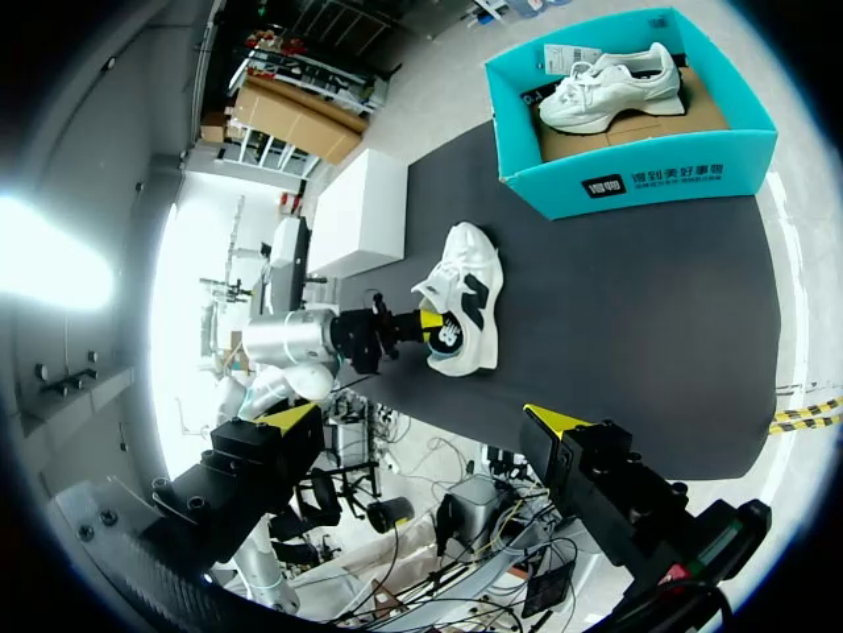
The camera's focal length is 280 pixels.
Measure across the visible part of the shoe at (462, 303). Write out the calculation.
Real span ≈ 25.2 cm
Endpoints: (448, 236), (476, 369)
Span in the image = √((476 - 448)² + (369 - 236)²) = 136 px
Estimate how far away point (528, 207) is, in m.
0.462
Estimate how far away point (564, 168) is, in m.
0.270
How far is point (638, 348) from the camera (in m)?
0.307
